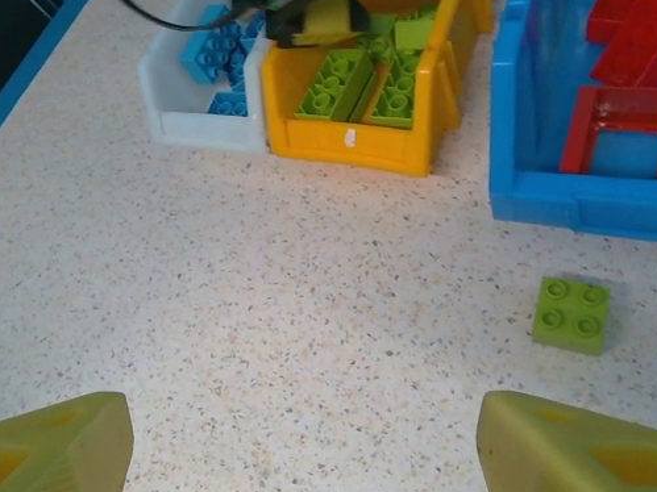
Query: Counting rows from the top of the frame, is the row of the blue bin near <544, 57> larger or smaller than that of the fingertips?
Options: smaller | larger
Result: smaller
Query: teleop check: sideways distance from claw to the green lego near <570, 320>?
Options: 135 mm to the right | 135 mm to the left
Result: 135 mm to the right
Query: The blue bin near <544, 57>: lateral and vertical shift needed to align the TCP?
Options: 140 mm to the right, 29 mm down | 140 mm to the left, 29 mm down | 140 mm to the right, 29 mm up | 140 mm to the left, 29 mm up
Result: 140 mm to the right, 29 mm up
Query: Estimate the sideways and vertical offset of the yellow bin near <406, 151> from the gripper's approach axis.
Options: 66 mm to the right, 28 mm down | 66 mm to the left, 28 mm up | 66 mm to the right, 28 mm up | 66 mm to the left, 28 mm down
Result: 66 mm to the right, 28 mm down
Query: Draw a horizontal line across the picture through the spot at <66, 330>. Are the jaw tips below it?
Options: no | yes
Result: yes
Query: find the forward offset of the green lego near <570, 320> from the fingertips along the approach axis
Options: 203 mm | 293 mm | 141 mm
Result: 141 mm
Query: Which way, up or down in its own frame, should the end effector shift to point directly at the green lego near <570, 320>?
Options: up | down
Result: down
